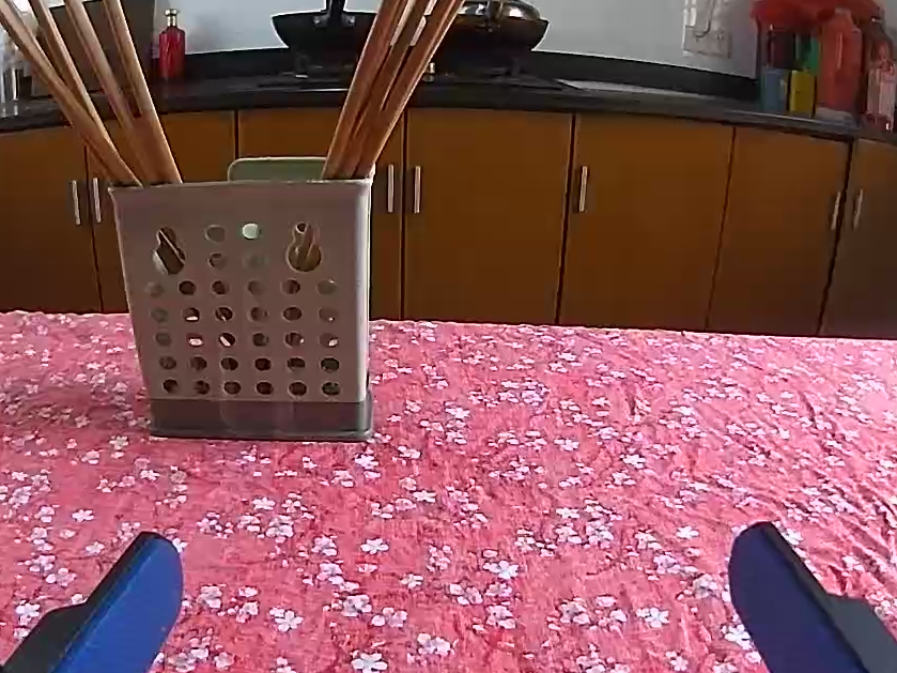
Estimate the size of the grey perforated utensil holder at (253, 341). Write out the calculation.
True size ≈ 15.5 cm
Edges: (241, 159), (241, 437)
Size in pixels = 437 − 159 = 278 px
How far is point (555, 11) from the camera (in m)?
1.841
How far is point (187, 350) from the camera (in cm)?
33.2
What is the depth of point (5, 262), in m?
1.408
